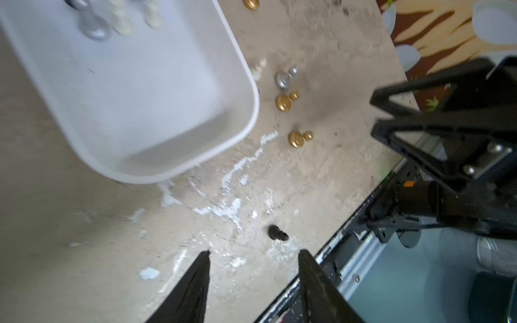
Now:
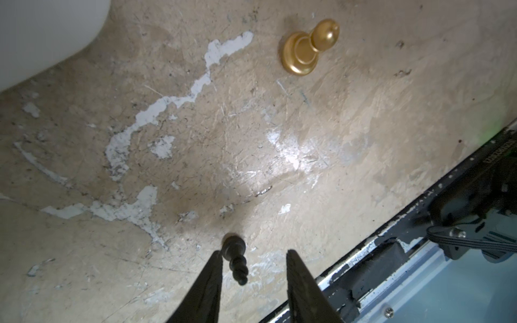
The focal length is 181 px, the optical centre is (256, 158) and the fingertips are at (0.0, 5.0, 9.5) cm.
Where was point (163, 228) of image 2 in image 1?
[242, 220]
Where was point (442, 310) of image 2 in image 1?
[386, 278]
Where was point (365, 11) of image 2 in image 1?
[319, 122]
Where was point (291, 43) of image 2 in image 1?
[294, 135]
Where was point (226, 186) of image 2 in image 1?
[269, 198]
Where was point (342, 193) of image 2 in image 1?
[321, 204]
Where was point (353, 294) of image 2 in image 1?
[336, 265]
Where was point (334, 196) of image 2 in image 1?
[318, 205]
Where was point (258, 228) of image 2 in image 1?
[284, 222]
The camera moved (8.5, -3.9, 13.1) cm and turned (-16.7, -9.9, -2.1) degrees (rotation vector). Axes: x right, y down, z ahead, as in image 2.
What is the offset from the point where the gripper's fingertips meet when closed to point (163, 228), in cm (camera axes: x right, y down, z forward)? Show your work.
Match in image 1: (242, 220)
Lens distortion: small
With the camera's turn undone = (242, 220) rotated by (16.7, 9.9, 2.1) degrees = (272, 165)
Shift in x = 272 - 163 = 109 px
Pixels from centre = 272 - 256 = 16 px
Depth = (focal length * move right - pixels from centre * move ahead) / shift = (181 * 8.5 - 16 * 13.1) / 109 = (1538.5 - 209.6) / 109 = 1328.9 / 109 = 12.2 cm
Right of the camera ≈ -6.2 cm
Down from the camera ≈ 4.4 cm
Offset = (right, down, depth) - fingertips = (-6.2, 4.4, 12.2) - (0.0, 5.0, 9.5) = (-6.2, -0.6, 2.7) cm
Between the fingers? no
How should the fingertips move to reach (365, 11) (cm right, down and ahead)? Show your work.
Match in image 1: (319, 122)
Lens distortion: small, but non-square pixels can throw off triangulation
Depth ≈ 13.5 cm
Right of the camera ≈ 8.2 cm
Down from the camera ≈ -10.3 cm
Offset = (right, down, depth) - fingertips = (8.2, -10.3, 13.5) - (0.0, 5.0, 9.5) = (8.2, -15.3, 4.0) cm
Between the fingers? no
